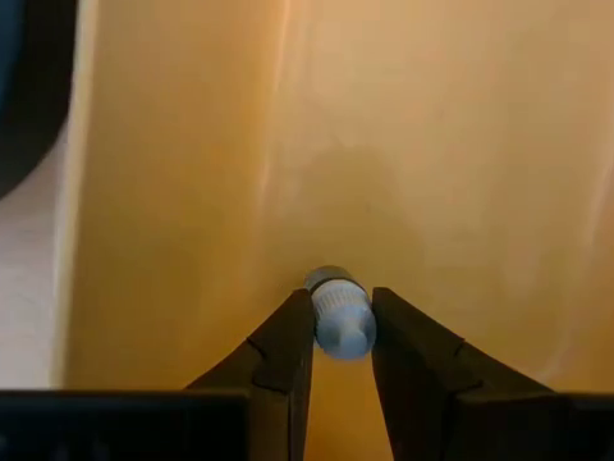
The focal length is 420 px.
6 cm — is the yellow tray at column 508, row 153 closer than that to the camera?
no
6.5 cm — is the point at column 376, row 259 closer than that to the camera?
no
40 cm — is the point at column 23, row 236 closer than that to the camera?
yes
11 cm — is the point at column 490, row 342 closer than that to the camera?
no
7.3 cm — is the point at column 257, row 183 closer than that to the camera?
no
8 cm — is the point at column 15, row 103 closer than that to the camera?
no
